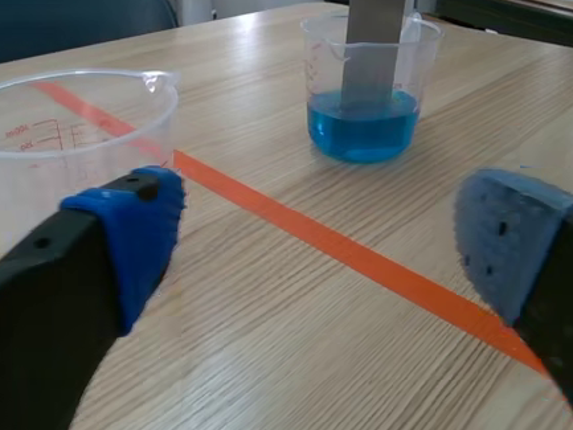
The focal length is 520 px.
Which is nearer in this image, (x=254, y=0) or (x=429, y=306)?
(x=429, y=306)

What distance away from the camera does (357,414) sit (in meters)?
0.192

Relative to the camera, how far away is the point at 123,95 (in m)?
0.244

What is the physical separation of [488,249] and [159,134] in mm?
133

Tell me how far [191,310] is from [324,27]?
0.232 meters

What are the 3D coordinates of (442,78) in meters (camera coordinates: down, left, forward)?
(-0.139, -0.159, 0.530)

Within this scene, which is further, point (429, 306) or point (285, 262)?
point (285, 262)

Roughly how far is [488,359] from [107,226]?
176 mm

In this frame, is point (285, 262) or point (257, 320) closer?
point (257, 320)

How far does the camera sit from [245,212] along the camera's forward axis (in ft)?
1.004

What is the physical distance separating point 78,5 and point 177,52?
16.6 cm

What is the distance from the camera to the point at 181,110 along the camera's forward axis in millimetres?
439

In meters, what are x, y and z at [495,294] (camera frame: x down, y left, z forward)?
(0.017, -0.044, 0.111)

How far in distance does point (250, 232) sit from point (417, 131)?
7.57 inches

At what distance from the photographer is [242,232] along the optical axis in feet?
0.947

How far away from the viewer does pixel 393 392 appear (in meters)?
0.201

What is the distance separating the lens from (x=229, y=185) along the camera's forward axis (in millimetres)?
332

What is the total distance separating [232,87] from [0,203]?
0.329 meters

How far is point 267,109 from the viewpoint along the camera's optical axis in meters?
0.445

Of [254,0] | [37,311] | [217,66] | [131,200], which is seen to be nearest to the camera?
[37,311]

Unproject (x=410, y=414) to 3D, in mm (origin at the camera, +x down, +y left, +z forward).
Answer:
(73, -45, 192)

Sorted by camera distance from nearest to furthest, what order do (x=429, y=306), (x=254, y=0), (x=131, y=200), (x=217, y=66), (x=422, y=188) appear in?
(x=131, y=200) < (x=429, y=306) < (x=422, y=188) < (x=217, y=66) < (x=254, y=0)

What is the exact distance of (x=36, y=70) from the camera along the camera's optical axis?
519 millimetres
